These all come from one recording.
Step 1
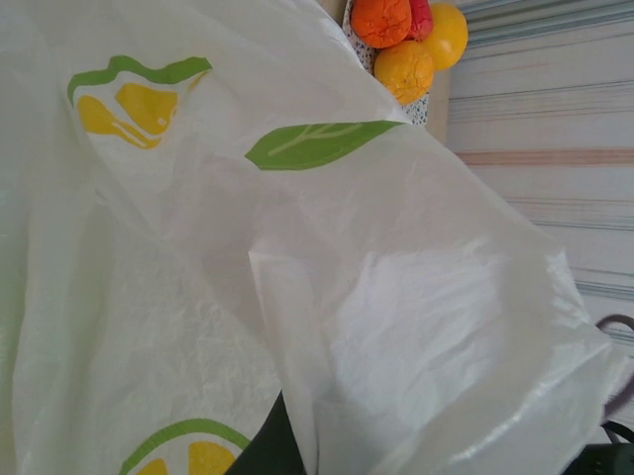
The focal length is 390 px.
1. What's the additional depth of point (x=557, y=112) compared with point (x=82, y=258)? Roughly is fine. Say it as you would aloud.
Four hundred sixty-six millimetres.
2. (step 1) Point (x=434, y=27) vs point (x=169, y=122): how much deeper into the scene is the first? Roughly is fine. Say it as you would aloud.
Two hundred forty-eight millimetres.
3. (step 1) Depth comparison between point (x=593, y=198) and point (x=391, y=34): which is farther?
Point (x=593, y=198).
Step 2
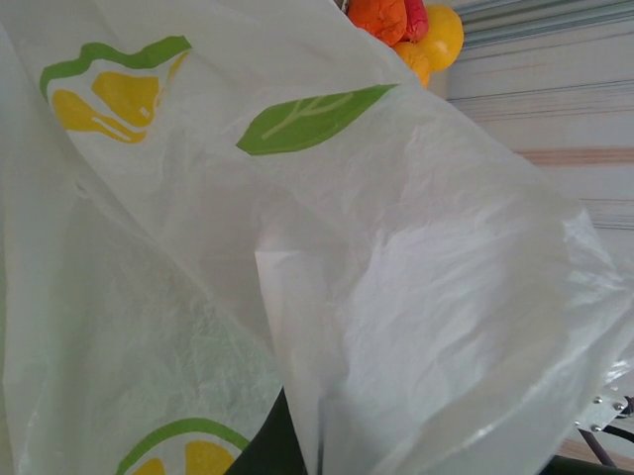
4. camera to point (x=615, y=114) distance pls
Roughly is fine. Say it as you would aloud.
Six hundred twenty-three millimetres.
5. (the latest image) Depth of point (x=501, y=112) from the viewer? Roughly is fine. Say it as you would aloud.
Seven hundred eighteen millimetres.
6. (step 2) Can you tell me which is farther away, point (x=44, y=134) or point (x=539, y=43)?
Point (x=539, y=43).
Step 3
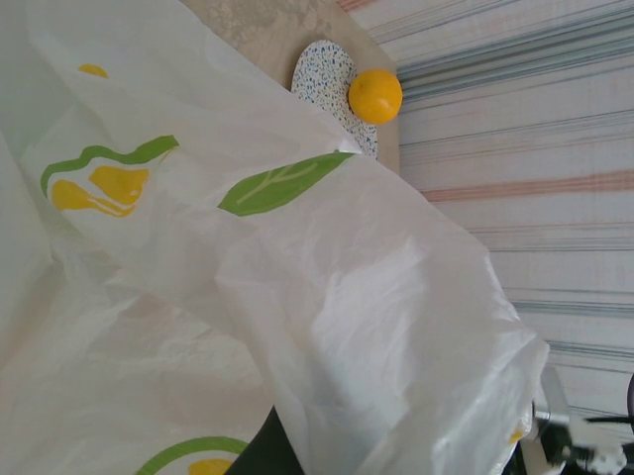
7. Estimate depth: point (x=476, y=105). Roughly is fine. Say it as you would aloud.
Seven hundred seventy-three millimetres.
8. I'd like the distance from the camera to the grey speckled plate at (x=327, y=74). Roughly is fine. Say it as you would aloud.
Five hundred forty millimetres.
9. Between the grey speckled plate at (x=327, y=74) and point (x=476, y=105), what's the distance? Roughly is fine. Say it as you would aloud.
Three hundred ninety millimetres.
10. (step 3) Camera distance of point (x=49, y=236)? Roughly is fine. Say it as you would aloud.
Two hundred twenty-three millimetres.
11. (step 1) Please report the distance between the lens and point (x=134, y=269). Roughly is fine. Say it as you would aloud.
Two hundred seventeen millimetres.
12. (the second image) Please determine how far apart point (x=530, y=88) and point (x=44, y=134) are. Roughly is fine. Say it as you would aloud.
Seven hundred fifty-five millimetres.
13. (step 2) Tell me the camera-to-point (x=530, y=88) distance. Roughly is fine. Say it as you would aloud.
Six hundred eighty-seven millimetres.
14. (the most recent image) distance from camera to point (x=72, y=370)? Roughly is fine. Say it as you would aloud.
Two hundred twenty-two millimetres.
